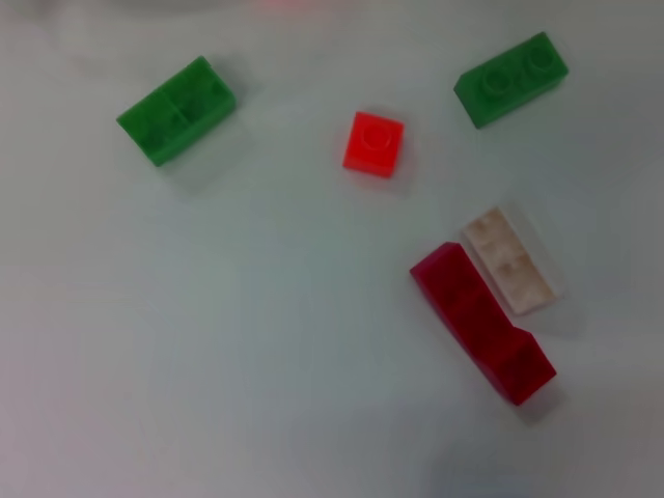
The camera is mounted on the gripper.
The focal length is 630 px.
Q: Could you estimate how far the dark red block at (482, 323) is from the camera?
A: ~18.9 cm
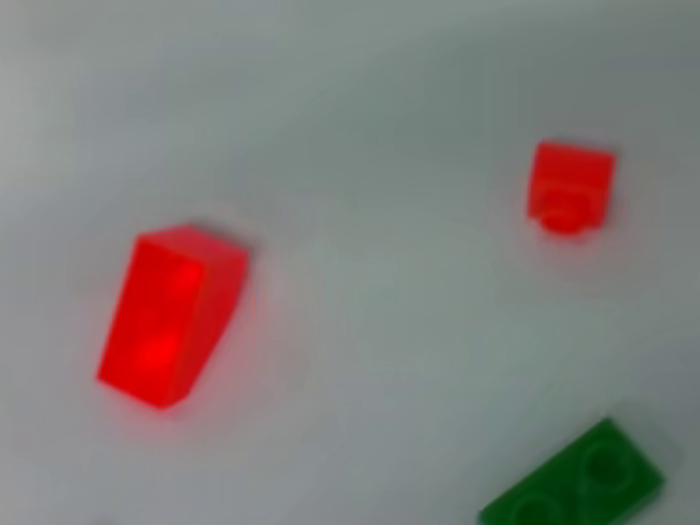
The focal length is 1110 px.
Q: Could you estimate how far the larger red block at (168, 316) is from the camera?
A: ~21.4 cm
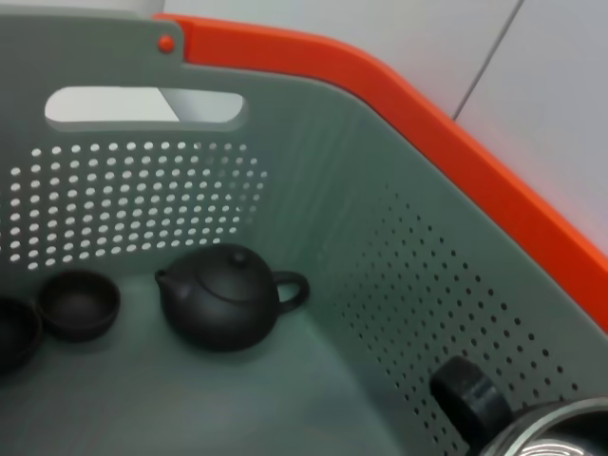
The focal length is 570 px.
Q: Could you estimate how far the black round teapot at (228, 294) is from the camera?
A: ~36.2 cm
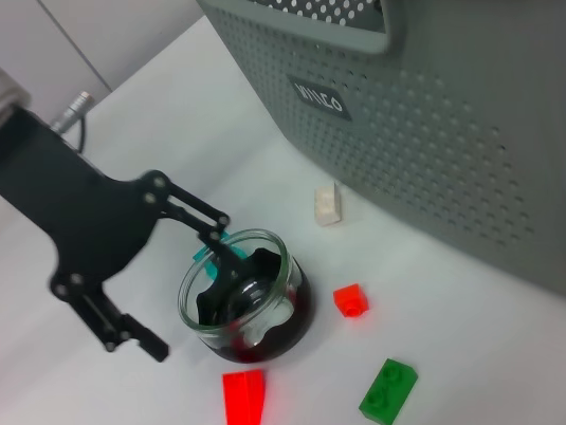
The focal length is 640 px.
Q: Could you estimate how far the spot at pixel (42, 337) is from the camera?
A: ~51.4 cm
